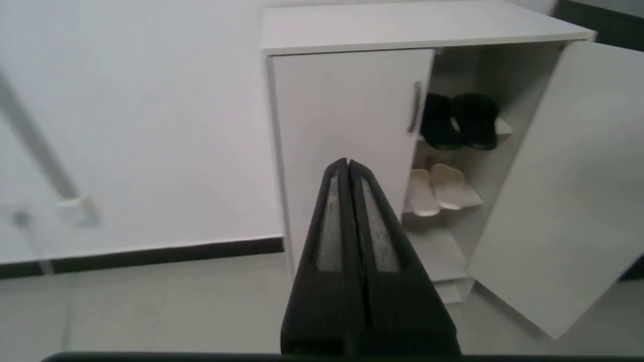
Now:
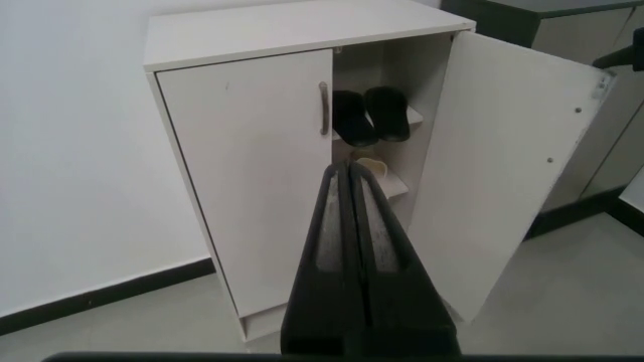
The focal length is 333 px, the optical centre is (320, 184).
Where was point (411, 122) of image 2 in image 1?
[498, 132]
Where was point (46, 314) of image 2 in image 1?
[138, 260]
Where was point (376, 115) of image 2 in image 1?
[463, 121]
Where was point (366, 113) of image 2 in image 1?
[452, 118]
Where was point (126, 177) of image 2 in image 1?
[219, 151]
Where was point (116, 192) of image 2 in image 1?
[209, 163]
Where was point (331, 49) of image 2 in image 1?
[433, 49]
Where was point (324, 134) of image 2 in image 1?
[410, 132]
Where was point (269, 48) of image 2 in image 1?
[374, 44]
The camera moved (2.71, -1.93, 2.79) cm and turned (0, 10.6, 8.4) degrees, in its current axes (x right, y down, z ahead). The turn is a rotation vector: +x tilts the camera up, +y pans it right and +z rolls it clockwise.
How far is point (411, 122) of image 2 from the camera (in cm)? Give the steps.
In image 1: (498, 132)
Lens distortion: small
Corrected for the turn = (498, 132) rotated by (0, -10.6, -8.4) degrees = (417, 117)
Parallax in x = 417 − 411 = 6 px, too small to triangulate
Depth ≈ 68.8 cm
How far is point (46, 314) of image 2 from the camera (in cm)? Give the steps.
In image 1: (138, 260)
Lens distortion: small
Corrected for the turn = (138, 260) rotated by (0, -10.6, -8.4) degrees = (64, 304)
Parallax in x = 64 − 46 = 18 px
Pixels from centre = 64 − 320 = -256 px
Depth = (focal length × move right − pixels from centre × move ahead) / parallax = (333 × 2.71 − (-256) × 2.79) / 18 = (902.43 − (-714.24)) / 18 = 1616.67 / 18 = 89.8 cm
